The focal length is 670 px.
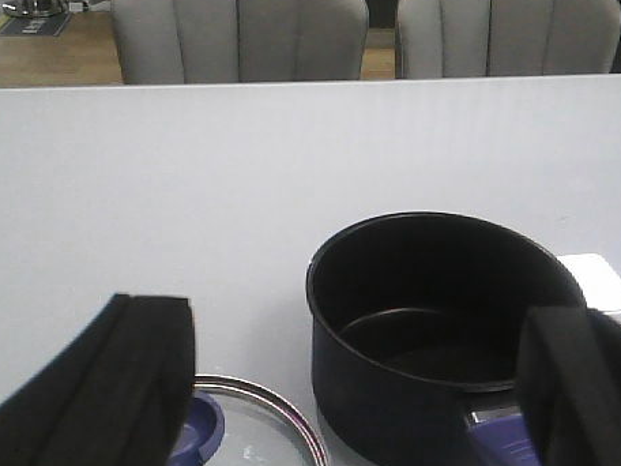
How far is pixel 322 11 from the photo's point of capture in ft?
4.21

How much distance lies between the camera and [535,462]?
28.8 centimetres

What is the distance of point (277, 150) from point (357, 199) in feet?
0.45

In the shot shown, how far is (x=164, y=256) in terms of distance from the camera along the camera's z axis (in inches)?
22.90

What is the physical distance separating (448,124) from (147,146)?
36.1 cm

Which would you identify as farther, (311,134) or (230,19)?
(230,19)

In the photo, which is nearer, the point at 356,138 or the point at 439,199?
the point at 439,199

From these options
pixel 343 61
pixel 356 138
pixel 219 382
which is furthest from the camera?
pixel 343 61

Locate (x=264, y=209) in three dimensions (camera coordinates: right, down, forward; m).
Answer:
(-0.044, -0.023, 0.648)

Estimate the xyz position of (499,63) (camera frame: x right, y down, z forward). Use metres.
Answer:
(0.407, -0.366, 1.402)

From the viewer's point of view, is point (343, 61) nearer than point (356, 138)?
No

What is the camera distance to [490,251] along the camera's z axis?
1.483ft

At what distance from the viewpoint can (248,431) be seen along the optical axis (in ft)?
1.41

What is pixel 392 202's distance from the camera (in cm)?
66.1

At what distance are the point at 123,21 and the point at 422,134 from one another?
67.1 centimetres

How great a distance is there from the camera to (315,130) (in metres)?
0.80

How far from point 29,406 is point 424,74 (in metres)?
1.31

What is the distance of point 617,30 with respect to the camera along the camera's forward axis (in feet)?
4.24

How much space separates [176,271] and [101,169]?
8.06 inches

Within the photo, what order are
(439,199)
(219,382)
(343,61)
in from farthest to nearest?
(343,61), (439,199), (219,382)

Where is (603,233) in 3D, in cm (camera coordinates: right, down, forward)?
(27.7, 0.1, 61.7)

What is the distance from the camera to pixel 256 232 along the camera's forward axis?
2.015 ft

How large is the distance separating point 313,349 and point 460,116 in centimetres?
51.2
